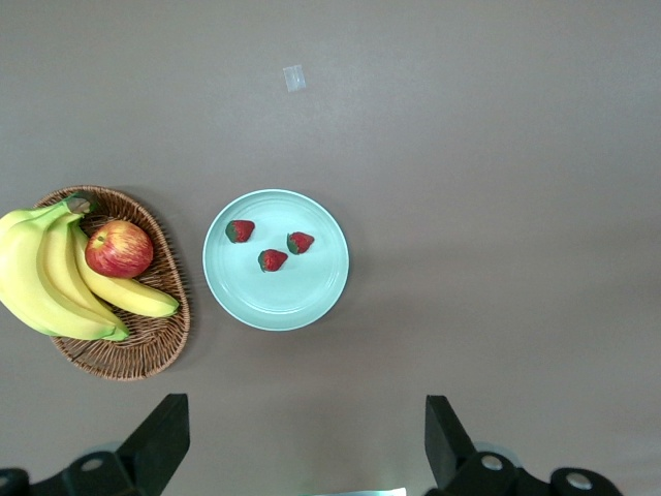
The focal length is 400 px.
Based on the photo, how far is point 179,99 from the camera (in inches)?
20.62

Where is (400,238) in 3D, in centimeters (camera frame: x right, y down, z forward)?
(9.3, -2.0, 56.3)

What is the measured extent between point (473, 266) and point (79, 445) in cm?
67.3

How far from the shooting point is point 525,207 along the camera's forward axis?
21.82 inches

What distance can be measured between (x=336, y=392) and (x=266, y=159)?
35.9 centimetres

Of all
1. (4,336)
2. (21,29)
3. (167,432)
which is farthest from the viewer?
(4,336)

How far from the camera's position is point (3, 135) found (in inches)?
20.98

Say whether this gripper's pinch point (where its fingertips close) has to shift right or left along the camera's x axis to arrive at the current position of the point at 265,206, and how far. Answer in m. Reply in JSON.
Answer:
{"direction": "left", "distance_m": 0.082}

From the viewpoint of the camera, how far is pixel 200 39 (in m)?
0.509

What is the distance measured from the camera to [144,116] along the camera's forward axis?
1.733 feet

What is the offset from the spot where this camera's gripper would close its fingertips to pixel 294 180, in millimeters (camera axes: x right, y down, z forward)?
(-43, -161, 382)

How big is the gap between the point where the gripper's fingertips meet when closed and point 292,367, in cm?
45.5

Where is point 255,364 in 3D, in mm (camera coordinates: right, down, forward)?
(-118, 168, 602)

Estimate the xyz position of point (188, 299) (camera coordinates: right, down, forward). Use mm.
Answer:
(-211, 68, 581)

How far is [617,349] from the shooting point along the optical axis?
597mm

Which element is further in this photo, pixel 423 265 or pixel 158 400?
pixel 158 400

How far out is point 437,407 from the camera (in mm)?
138

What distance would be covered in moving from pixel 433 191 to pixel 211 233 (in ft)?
1.006

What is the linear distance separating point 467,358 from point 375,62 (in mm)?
438

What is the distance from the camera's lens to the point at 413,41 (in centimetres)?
51.0

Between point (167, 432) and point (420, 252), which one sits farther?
point (420, 252)

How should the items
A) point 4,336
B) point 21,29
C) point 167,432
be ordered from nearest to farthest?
point 167,432
point 21,29
point 4,336

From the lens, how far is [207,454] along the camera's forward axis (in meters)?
0.635

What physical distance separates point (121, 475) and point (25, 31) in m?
0.629

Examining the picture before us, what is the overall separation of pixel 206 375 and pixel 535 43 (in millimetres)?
650

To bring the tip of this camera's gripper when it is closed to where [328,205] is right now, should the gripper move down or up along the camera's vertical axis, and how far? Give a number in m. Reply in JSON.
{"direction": "up", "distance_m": 0.128}

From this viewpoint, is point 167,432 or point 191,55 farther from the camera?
point 191,55
